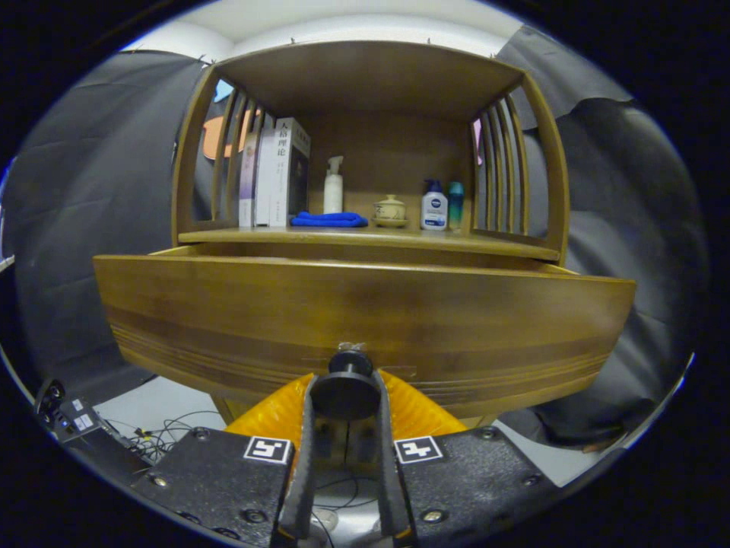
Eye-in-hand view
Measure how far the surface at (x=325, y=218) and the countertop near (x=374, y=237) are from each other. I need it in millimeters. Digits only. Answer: 234
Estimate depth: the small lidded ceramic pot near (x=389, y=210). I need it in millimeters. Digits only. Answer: 511
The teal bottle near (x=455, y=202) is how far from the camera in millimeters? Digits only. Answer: 545
